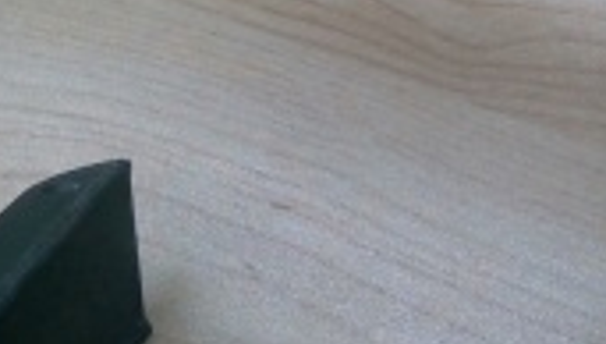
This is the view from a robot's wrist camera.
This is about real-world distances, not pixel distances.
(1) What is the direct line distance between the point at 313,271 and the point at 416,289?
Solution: 1.4 cm.
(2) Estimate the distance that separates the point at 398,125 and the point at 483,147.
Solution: 1.3 cm.
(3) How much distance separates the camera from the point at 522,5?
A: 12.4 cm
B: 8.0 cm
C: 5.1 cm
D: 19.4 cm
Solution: A
